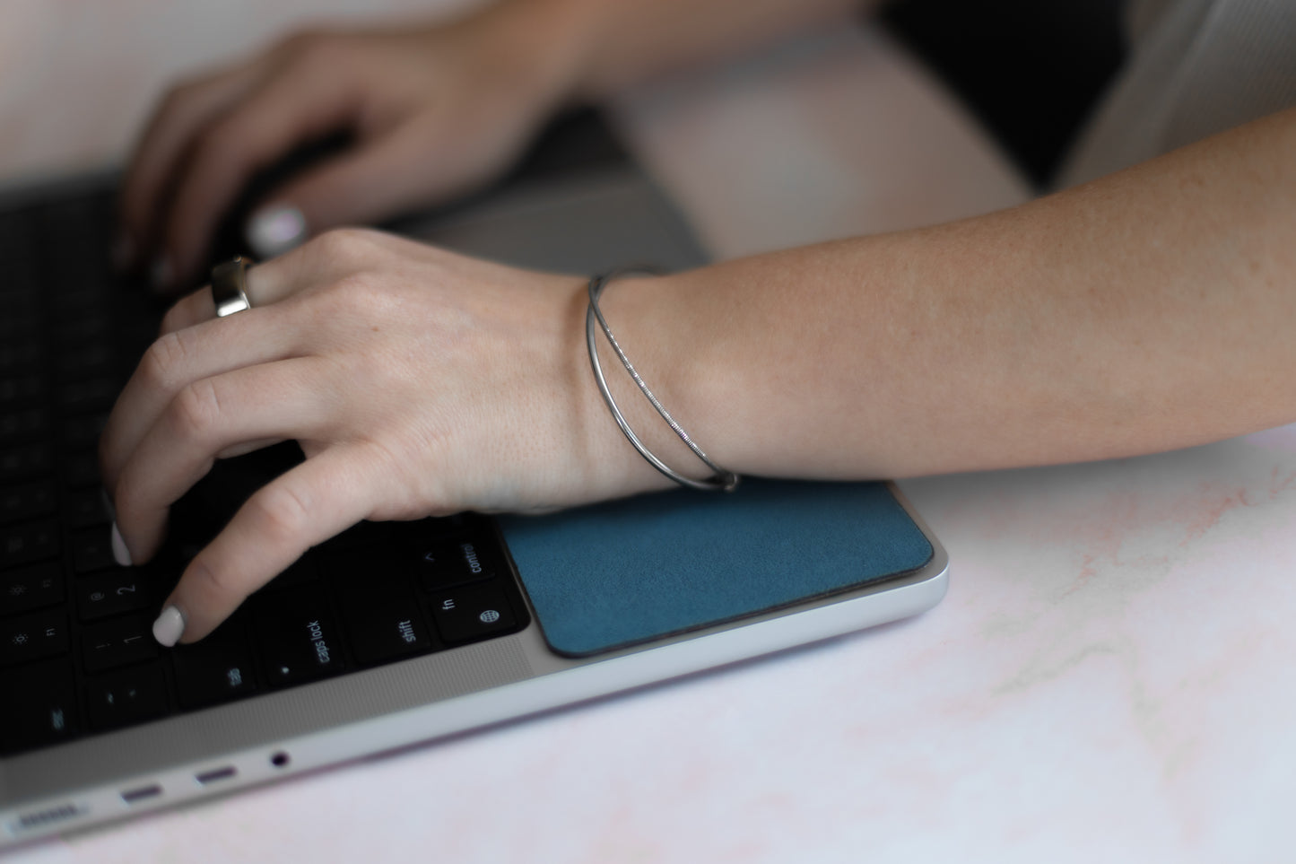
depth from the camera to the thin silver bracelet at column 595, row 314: 34 centimetres.
